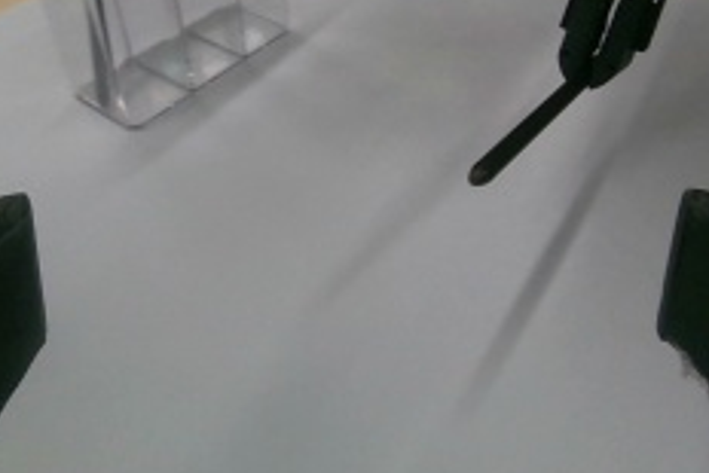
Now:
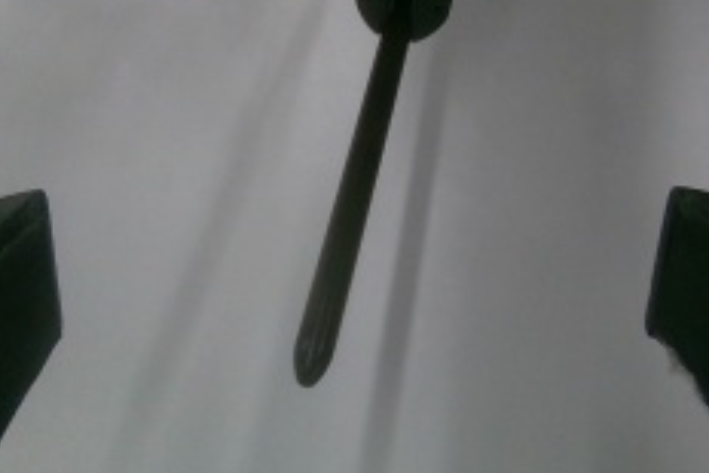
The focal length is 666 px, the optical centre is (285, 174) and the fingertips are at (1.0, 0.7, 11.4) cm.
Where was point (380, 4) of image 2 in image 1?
[574, 60]
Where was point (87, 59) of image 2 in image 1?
[352, 107]
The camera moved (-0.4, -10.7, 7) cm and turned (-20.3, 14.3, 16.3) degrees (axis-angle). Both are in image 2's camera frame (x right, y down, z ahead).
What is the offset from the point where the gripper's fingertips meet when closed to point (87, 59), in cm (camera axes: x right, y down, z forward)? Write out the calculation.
Match in image 1: (352, 107)
Lens distortion: small
With the camera's turn undone = (352, 107) rotated by (20.3, -14.3, -16.3) degrees = (122, -145)
Disparity in y = -145 - 59 = -204 px
Pixels from centre = -145 - 174 = -319 px
Depth = (focal length * move down - pixels from centre * move ahead) / disparity = (666 * (-10.7) - (-319) * 7) / (-204) = (-7126.2 - (-2233)) / (-204) = -4893.2 / (-204) = 24.0 cm
Right of the camera = (x - centre x) * depth / focal length = (87 - 285) * 24.0 / 666 = -7.1 cm
Down from the camera = (y - centre y) * depth / focal length = (59 - 174) * 24.0 / 666 = -4.1 cm
From the fingertips = (right, down, depth) - fingertips = (-7.1, -4.1, 24.0) - (1.0, 0.7, 11.4) = (-8.1, -4.8, 12.6) cm
Between the fingers? no
